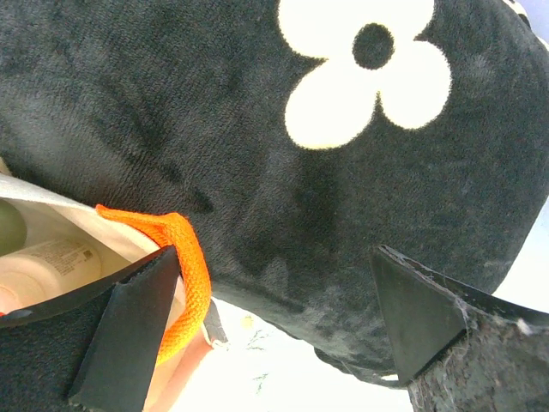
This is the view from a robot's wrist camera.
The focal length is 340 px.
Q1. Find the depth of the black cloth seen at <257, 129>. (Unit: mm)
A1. 175 millimetres

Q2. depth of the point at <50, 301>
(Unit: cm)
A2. 9.2 centimetres

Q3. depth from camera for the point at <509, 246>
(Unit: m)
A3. 0.249 metres

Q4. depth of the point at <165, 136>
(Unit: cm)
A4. 17.4 centimetres

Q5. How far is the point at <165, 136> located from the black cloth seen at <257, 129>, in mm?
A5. 48 millimetres

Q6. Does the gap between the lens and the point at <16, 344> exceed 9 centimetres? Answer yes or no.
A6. no

